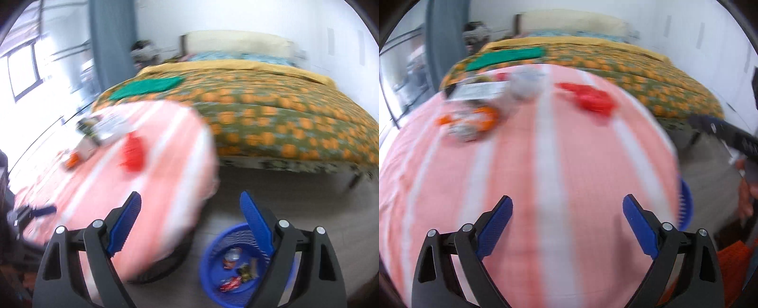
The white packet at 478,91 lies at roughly 172 mm from the camera.
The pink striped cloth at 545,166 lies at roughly 154 mm from the camera.
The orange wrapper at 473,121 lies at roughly 155 mm from the camera.
